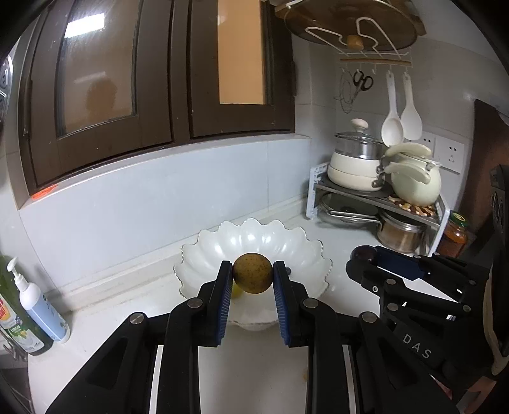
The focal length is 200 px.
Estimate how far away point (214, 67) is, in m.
0.367
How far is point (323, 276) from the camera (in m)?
0.313
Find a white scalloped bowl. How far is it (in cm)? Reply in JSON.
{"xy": [219, 251], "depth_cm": 43.5}
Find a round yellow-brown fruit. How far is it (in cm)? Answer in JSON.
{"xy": [252, 276], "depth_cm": 11.6}
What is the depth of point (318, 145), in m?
0.601
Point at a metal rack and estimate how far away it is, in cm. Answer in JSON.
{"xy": [375, 198], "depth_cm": 42.7}
